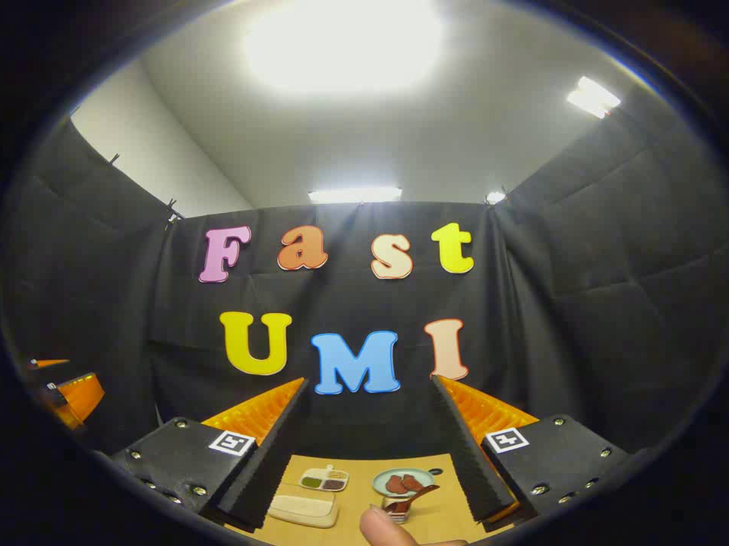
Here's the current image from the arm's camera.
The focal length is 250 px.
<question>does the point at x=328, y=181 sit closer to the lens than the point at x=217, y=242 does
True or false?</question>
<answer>false</answer>
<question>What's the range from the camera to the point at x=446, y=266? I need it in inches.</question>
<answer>41.9 inches</answer>
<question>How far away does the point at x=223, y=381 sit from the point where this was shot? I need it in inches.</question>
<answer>33.6 inches</answer>
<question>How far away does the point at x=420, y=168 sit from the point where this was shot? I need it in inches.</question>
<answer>100.1 inches</answer>
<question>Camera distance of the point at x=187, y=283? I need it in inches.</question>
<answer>38.8 inches</answer>
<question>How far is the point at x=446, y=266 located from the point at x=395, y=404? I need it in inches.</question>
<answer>28.4 inches</answer>
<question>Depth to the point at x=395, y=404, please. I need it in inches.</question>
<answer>33.9 inches</answer>
